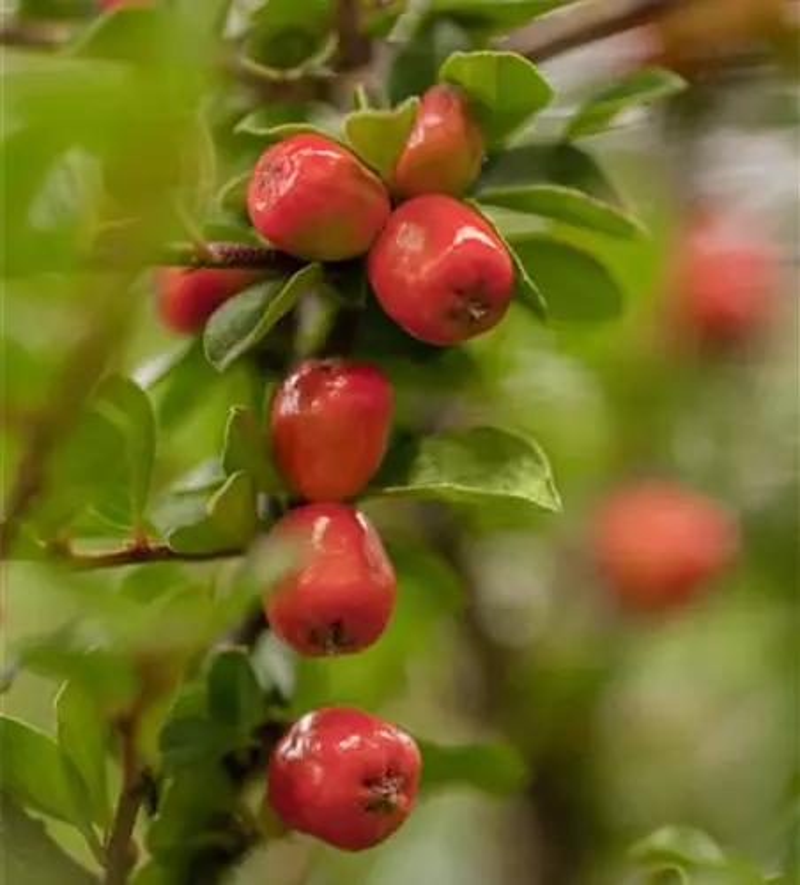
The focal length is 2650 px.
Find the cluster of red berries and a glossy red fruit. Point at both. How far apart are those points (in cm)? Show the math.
Cluster of red berries: at (340, 399), depth ≈ 13.9 cm
Glossy red fruit: at (344, 777), depth ≈ 13.8 cm
Difference in the image plane ≈ 2.0 cm
Depth difference = 13.9 - 13.8 = 0.1 cm
Distance = sqrt(difference in the image plane^2 + depth difference^2) = sqrt(2.0^2 + 0.1^2) = 2.0 cm
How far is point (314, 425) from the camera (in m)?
0.14
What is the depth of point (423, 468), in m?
0.14
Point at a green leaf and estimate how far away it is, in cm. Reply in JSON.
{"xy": [469, 469], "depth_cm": 14.5}
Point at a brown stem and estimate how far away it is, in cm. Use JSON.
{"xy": [137, 556], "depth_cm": 13.9}
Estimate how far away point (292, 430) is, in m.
0.14
